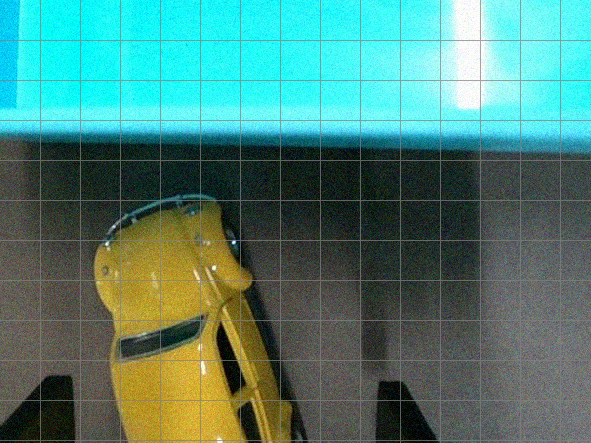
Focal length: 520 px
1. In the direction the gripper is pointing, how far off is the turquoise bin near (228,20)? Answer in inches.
0.9 inches
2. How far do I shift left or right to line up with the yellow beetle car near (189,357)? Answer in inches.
left: 0.4 inches
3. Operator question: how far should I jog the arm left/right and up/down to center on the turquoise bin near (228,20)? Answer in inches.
right: 0.0 inches / up: 5.0 inches
